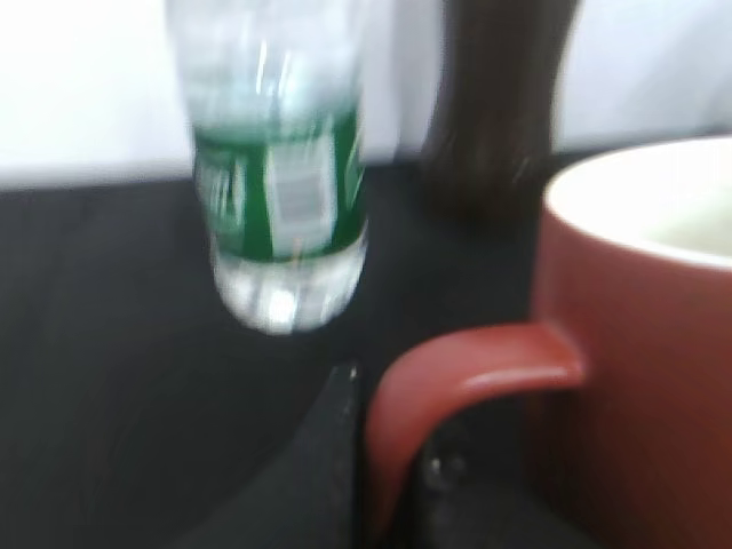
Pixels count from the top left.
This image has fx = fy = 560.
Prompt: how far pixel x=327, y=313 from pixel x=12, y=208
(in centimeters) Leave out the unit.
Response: 17.2

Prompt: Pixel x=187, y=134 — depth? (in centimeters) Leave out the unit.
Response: 30.5

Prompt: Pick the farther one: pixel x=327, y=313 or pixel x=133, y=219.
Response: pixel x=133, y=219

